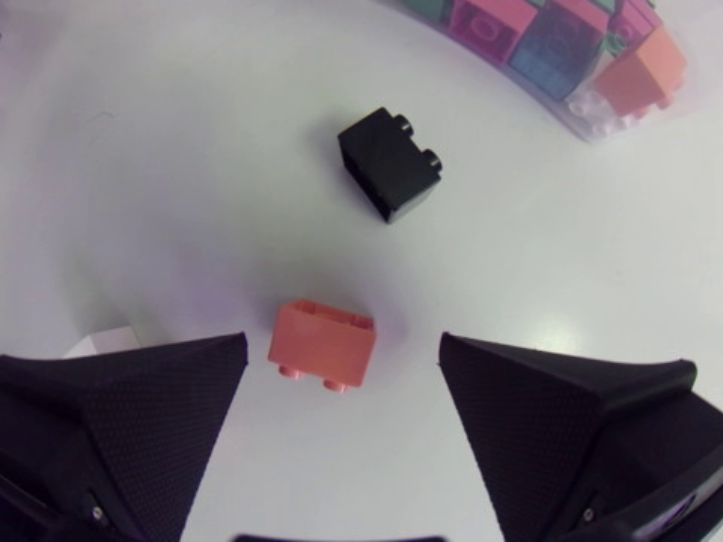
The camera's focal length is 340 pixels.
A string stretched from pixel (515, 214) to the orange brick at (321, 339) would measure 94 mm.
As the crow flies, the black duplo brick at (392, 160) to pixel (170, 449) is 101 mm.
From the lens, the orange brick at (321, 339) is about 104 mm away.
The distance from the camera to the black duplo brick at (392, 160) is 104 mm.
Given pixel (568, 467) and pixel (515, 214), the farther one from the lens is pixel (515, 214).
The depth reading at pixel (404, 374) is 135 mm.
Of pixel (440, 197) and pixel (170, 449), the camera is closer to pixel (170, 449).
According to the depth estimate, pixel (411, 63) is 135 mm from the camera.
